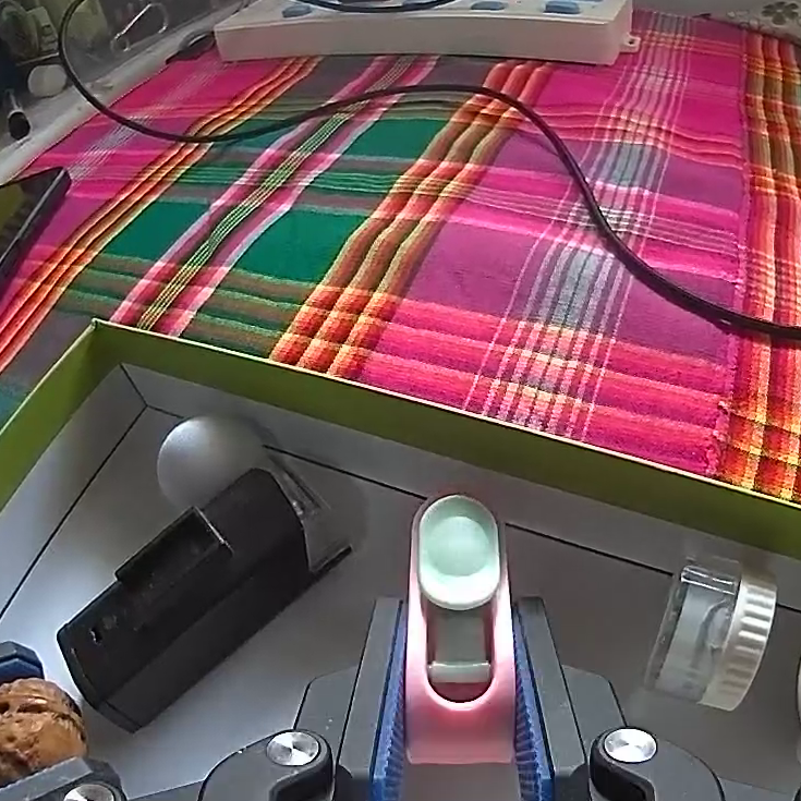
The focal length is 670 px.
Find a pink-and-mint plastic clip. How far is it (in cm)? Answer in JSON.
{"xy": [458, 582], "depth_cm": 11.3}
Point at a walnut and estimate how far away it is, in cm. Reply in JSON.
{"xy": [28, 725], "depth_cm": 10.3}
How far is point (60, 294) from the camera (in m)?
0.228
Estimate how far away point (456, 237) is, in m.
0.207
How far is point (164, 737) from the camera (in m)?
0.125
